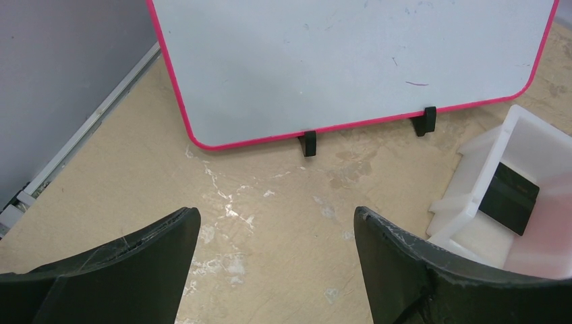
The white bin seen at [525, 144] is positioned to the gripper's right.
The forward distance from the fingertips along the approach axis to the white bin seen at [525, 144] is 15.5 cm.
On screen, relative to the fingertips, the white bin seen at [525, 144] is higher.
